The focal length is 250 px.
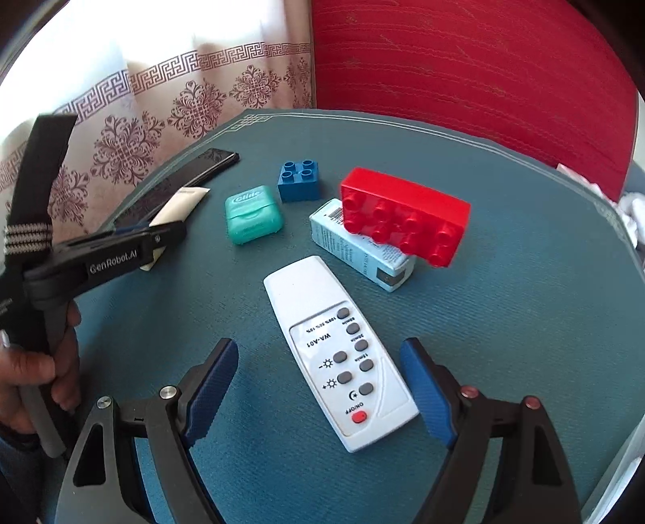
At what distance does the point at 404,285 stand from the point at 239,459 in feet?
0.438

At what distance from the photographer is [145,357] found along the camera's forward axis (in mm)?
127

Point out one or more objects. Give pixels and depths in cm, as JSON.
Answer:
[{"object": "red brick", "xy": [405, 216], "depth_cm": 10.9}, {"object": "teal floss box", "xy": [253, 215], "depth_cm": 17.3}, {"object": "white remote", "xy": [339, 351], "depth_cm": 11.1}, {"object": "blue brick", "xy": [299, 180], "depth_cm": 19.1}, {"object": "pale blue carton", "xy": [363, 250], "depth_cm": 13.2}]

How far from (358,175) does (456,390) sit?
109 millimetres

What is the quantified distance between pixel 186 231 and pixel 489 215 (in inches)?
10.57

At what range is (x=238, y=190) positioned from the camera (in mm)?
226

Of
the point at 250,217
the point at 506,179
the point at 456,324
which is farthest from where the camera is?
the point at 506,179

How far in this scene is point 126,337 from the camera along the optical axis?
0.136 metres

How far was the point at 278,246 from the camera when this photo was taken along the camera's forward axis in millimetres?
172

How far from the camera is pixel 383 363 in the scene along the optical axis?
10.5 cm

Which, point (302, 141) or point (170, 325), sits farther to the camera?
point (302, 141)

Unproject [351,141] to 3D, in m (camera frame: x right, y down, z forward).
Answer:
(0.043, -0.169, 0.276)

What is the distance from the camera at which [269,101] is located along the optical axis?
58.7cm

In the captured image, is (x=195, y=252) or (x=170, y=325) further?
(x=195, y=252)

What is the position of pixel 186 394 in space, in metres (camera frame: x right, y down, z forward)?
(-0.044, 0.040, 0.068)

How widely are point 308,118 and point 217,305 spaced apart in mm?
349

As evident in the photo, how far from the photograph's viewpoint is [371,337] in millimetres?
112

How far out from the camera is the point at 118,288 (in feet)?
0.543
